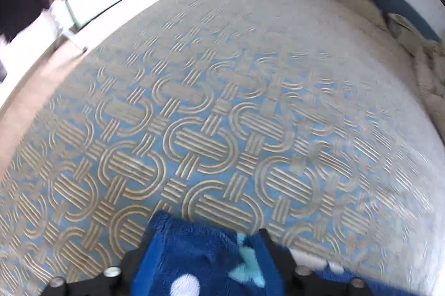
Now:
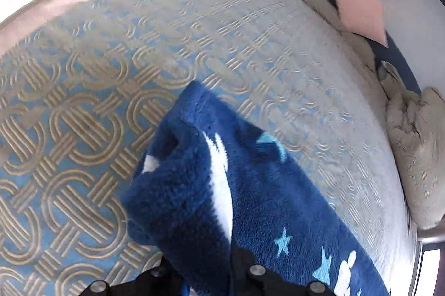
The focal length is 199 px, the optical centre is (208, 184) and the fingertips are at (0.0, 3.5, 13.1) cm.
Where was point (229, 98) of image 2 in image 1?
[212, 182]
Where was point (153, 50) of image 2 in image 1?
[116, 152]
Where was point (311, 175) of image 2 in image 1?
[333, 235]
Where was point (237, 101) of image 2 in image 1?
[223, 182]
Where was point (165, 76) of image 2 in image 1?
[132, 186]
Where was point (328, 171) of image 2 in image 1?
[356, 215]
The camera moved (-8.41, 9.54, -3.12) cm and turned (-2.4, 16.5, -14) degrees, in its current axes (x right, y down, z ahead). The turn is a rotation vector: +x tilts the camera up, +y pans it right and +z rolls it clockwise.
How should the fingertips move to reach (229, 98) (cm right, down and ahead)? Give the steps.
In image 1: (212, 182)
Lens distortion: small
Corrected for the turn = (212, 182) rotated by (2.4, -16.5, 14) degrees = (155, 167)
Disparity in x = 155 - 229 = -74 px
Pixels from centre = 155 - 208 = -53 px
Depth = (focal length · move right - pixels from centre · move ahead) / disparity = (199 · (-8.41) - (-53) · (-3.12)) / (-74) = (-1673.59 - 165.36) / (-74) = -1838.95 / (-74) = 24.9 cm
Right of the camera ≈ 2.9 cm
Down from the camera ≈ -11.6 cm
Offset = (right, down, depth) - fingertips = (2.9, -11.6, 24.9) - (0.0, 3.5, 13.1) = (2.9, -15.1, 11.8) cm
Would closing now pinch that exact spot? no
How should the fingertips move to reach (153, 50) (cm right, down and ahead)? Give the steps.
In image 1: (116, 152)
Lens distortion: noticeable, but triangulation still works here
Corrected for the turn = (116, 152) rotated by (2.4, -16.5, 14) degrees = (47, 102)
Disparity in x = 47 - 153 = -106 px
Pixels from centre = 47 - 208 = -161 px
Depth = (focal length · move right - pixels from centre · move ahead) / disparity = (199 · (-8.41) - (-161) · (-3.12)) / (-106) = (-1673.59 - 502.32) / (-106) = -2175.91 / (-106) = 20.5 cm
Right of the camera ≈ -7.0 cm
Down from the camera ≈ -17.1 cm
Offset = (right, down, depth) - fingertips = (-7.0, -17.1, 20.5) - (0.0, 3.5, 13.1) = (-7.0, -20.6, 7.4) cm
Would closing now pinch that exact spot? no
